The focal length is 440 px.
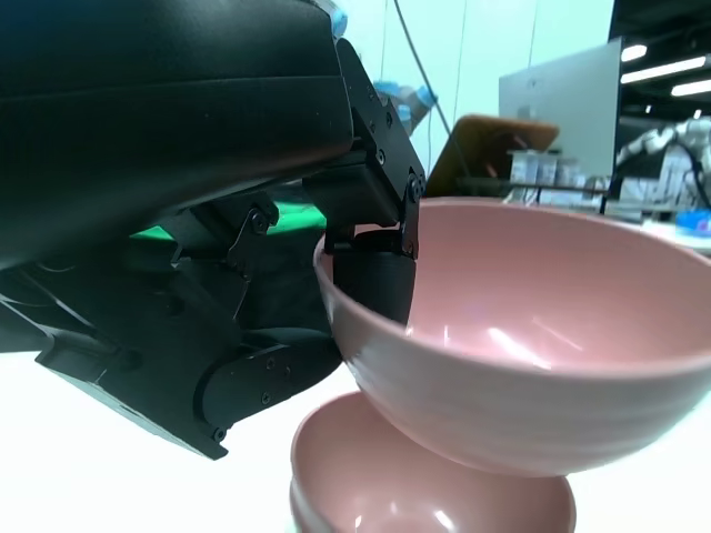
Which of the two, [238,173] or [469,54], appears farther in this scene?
[469,54]

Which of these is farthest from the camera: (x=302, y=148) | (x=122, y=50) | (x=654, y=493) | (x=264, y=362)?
(x=654, y=493)

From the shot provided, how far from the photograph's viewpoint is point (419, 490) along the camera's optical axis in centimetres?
22.7

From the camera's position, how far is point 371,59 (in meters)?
1.919

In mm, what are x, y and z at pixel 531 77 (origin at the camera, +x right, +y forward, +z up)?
(565, 1455, 630)

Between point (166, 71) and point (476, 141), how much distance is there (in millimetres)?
1022

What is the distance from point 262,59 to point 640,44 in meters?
4.667

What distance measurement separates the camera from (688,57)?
340.2cm

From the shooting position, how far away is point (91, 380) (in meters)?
0.078

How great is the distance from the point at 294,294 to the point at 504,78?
47.50 inches

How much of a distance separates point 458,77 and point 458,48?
12.4 centimetres

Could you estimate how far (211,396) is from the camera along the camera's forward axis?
0.312ft

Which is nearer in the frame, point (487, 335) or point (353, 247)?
point (353, 247)

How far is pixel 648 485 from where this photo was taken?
27.2 centimetres

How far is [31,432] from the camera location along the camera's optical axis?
0.280 metres

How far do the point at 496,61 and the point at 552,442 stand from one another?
2278 mm

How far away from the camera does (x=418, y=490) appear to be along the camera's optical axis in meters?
0.227

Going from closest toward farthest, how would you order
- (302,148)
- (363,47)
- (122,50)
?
(122,50) → (302,148) → (363,47)

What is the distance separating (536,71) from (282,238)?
3.638ft

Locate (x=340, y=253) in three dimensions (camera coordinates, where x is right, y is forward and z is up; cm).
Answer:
(-0.7, 13.6, 0.4)

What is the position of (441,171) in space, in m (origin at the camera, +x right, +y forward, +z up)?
(0.202, 1.113, 0.240)

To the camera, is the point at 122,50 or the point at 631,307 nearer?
the point at 122,50

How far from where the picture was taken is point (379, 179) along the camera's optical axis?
12.0 centimetres
